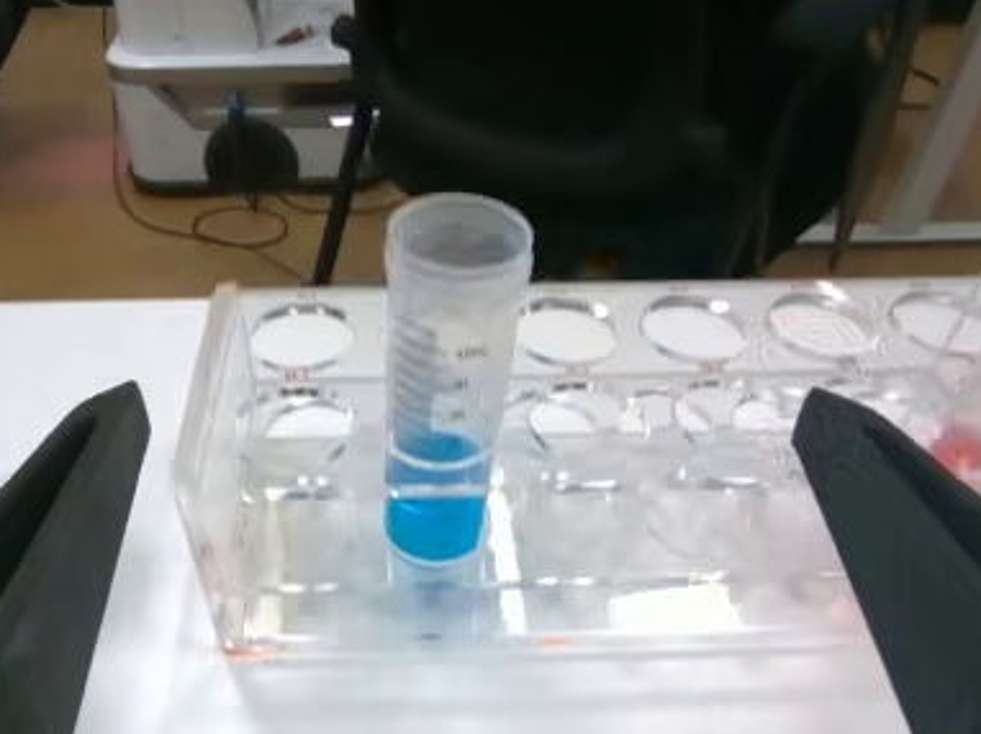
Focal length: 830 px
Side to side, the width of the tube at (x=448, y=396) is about 0.027 m.
